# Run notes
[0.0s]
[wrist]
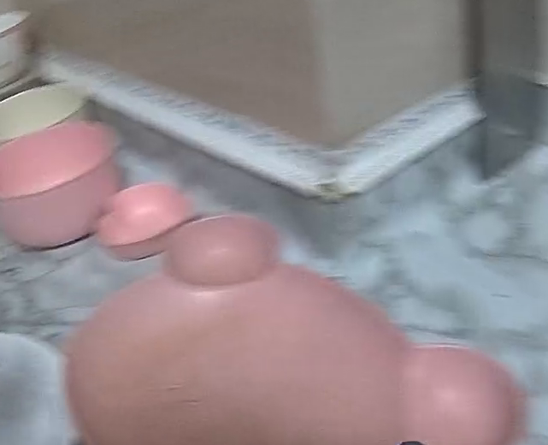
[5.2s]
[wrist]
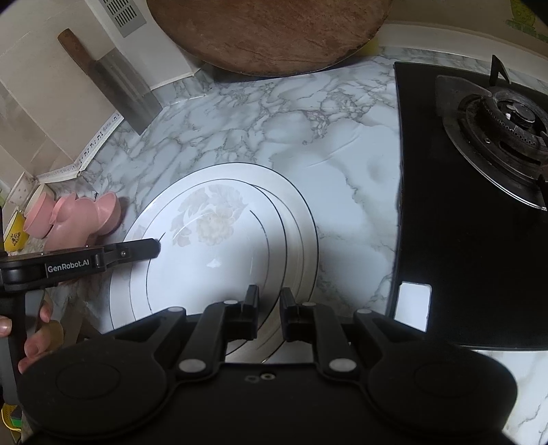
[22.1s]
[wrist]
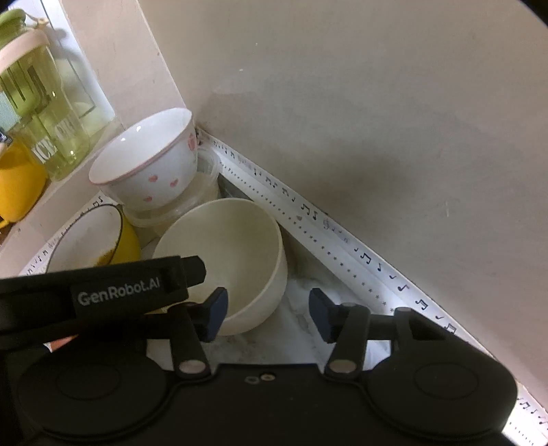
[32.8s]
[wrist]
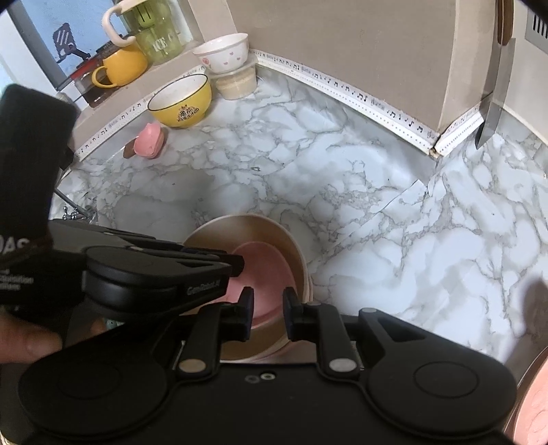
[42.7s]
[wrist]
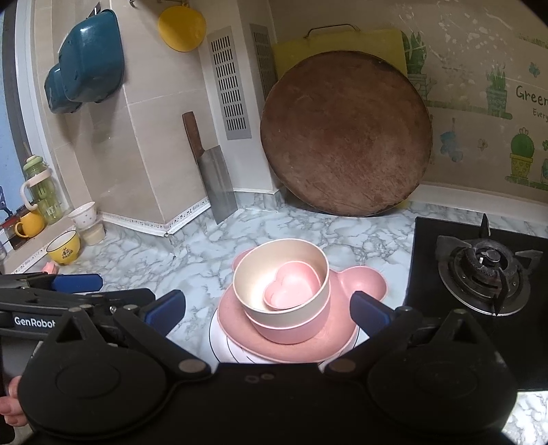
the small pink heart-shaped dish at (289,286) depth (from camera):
326mm
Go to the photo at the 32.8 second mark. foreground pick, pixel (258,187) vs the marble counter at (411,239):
the marble counter at (411,239)
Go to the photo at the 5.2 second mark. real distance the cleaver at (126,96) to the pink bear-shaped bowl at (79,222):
274mm
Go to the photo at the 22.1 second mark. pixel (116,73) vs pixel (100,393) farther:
pixel (116,73)
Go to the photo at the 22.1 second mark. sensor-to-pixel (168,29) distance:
158mm
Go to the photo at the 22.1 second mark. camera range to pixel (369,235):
136mm
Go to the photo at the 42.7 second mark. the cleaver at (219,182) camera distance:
665mm
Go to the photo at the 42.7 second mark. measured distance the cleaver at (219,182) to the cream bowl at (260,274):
402mm
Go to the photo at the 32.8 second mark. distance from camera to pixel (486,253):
219mm
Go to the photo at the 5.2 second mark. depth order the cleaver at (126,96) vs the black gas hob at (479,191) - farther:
the cleaver
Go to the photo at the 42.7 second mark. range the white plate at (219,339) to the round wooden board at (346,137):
445mm
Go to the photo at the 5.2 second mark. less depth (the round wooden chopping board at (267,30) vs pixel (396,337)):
pixel (396,337)
